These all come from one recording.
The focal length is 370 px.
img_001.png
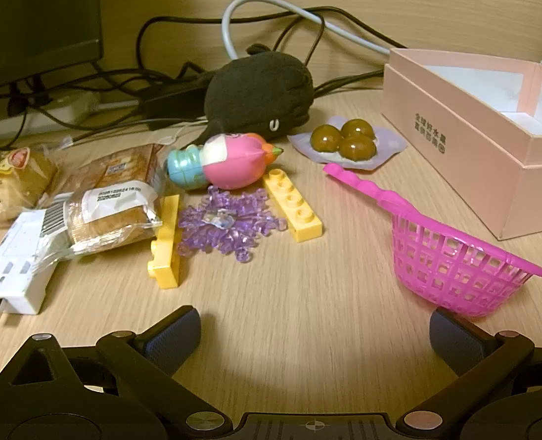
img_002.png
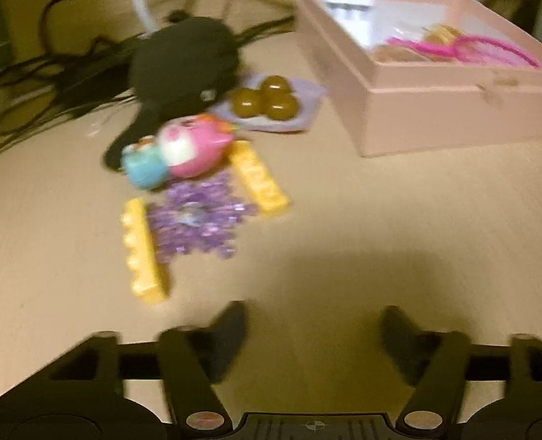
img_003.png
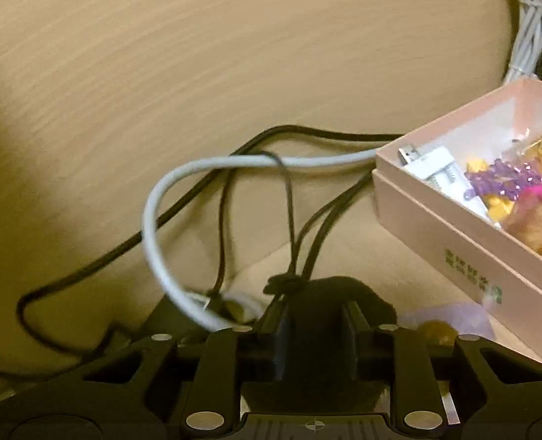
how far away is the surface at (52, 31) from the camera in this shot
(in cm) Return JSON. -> {"answer_cm": 16}
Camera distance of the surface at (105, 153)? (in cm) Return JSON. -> {"answer_cm": 21}
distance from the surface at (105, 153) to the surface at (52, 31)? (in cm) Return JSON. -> {"answer_cm": 8}
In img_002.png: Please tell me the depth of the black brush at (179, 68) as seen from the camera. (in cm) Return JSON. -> {"answer_cm": 24}
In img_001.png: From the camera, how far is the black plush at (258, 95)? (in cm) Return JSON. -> {"answer_cm": 27}
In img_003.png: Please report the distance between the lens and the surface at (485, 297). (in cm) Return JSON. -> {"answer_cm": 18}
